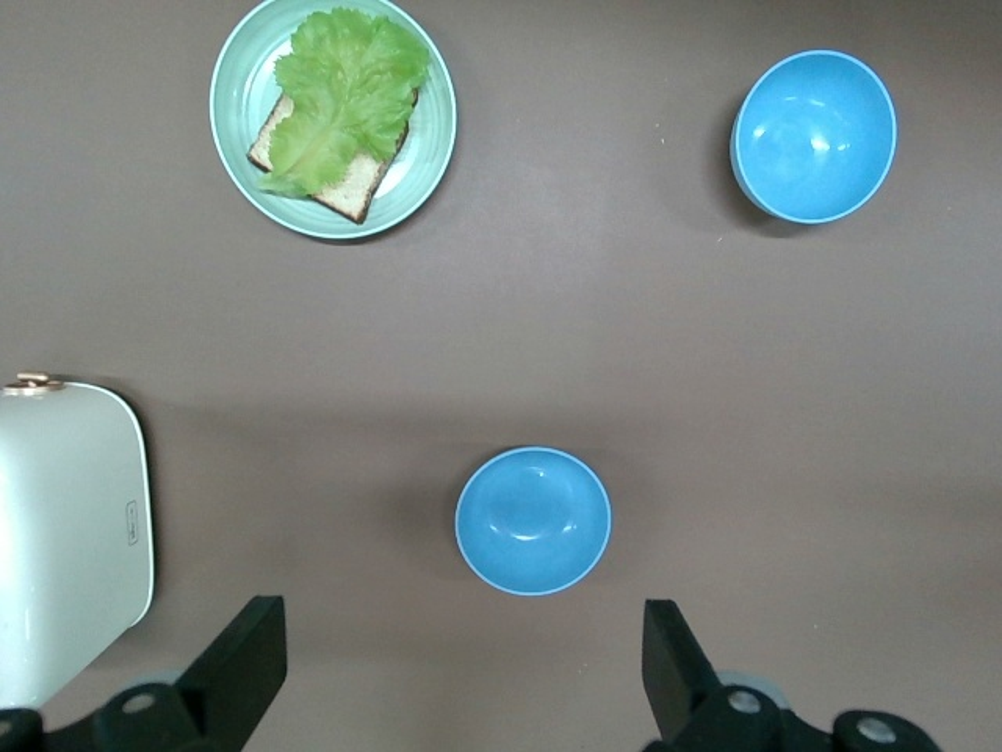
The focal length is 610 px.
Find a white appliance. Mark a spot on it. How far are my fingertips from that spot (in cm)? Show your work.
Where the fingertips would meet: at (467, 612), depth ~ 16.4 cm
White appliance: at (74, 481), depth ~ 44.2 cm
Ahead = object depth - fingertip depth = 44.2 - 16.4 = 27.8 cm
Right of the fingertips ~ -30.7 cm
Down from the fingertips ~ 1.0 cm
Total distance = sqrt(ahead**2 + right**2 + down**2) = sqrt(27.8**2 + (-30.7)**2 + 1.0**2) = 41.4 cm
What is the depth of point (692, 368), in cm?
55.9
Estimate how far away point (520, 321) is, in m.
0.546
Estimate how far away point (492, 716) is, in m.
0.604
